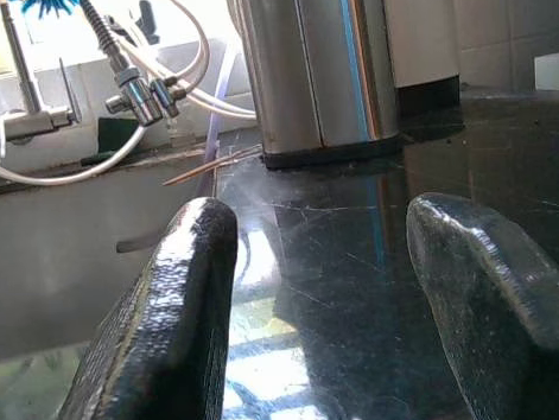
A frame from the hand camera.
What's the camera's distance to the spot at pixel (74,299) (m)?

0.62 meters

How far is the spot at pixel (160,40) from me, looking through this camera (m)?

0.61 meters

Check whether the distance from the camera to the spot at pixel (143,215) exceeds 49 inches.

no

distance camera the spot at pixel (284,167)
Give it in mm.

391 millimeters

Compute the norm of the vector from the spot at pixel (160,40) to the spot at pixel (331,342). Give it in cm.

55 centimeters

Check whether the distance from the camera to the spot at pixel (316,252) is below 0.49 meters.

yes

